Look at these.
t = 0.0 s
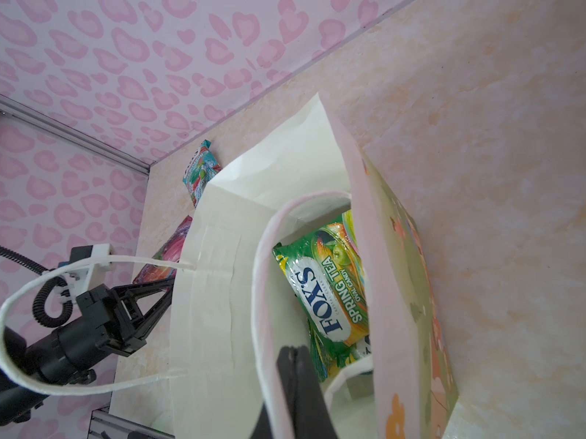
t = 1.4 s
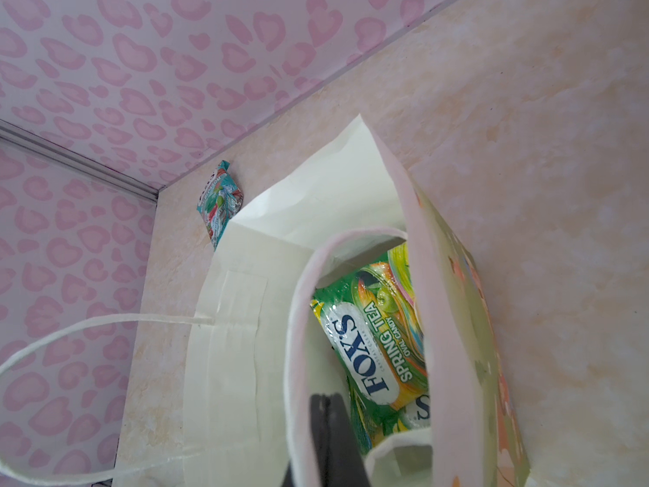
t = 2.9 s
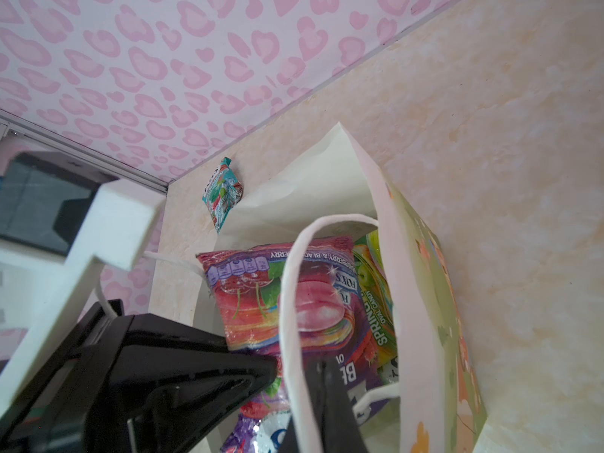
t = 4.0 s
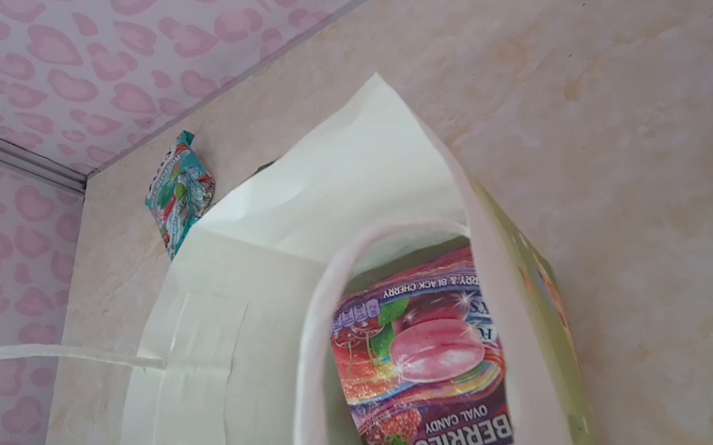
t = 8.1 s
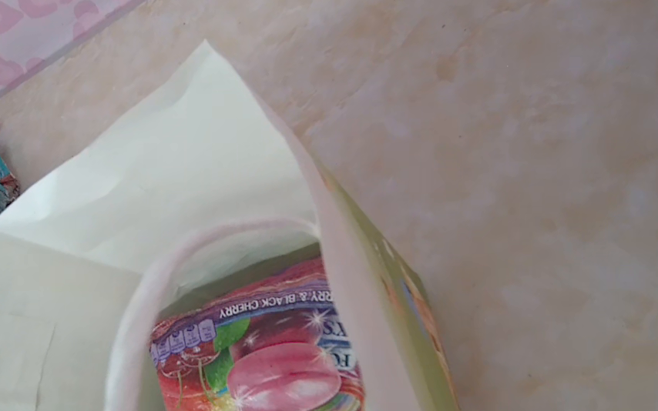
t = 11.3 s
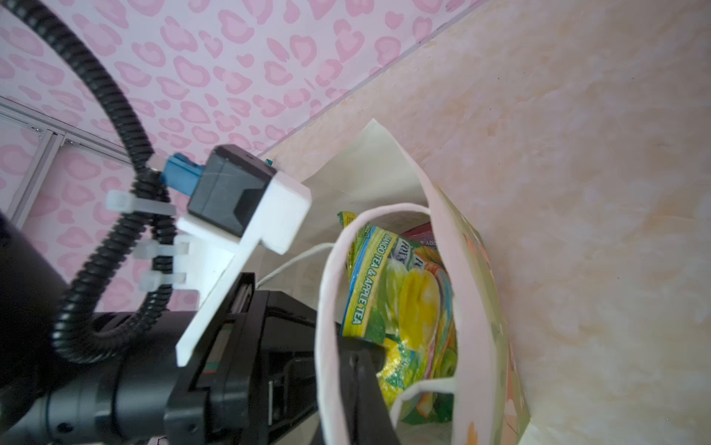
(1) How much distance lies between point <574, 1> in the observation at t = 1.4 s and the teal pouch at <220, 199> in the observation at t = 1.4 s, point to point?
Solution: Roughly 62.7cm
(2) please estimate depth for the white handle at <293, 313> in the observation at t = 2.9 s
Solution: Roughly 9.2cm
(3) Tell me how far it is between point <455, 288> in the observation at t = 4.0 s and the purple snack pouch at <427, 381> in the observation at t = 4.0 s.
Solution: Roughly 5.3cm
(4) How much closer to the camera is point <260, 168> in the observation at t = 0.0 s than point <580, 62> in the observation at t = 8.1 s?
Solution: 21.7cm
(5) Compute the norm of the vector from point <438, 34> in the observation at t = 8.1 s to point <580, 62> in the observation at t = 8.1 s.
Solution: Roughly 9.7cm
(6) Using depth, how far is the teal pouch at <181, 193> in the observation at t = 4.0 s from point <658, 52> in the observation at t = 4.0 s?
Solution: Roughly 57.2cm
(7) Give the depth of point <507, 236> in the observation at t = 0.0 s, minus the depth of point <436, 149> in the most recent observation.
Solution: -13.2cm
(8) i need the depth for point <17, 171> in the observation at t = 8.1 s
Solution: Roughly 58.3cm
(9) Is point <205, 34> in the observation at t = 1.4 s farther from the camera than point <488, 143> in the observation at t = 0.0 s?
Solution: Yes
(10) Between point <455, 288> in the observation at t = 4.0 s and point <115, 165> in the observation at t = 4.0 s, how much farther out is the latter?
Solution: Roughly 59.1cm
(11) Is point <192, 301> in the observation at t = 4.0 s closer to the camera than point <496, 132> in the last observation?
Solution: Yes
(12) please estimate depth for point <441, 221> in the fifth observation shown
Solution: Roughly 39.9cm
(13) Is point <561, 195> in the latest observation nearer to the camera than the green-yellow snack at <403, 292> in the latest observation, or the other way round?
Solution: The green-yellow snack at <403, 292> in the latest observation
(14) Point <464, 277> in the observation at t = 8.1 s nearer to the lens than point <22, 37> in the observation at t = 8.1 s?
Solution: Yes
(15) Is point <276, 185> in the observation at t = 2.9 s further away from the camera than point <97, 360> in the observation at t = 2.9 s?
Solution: Yes
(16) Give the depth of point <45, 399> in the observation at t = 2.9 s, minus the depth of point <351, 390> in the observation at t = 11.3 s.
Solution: 2.8cm
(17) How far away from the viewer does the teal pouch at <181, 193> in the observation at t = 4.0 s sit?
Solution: Roughly 62.6cm
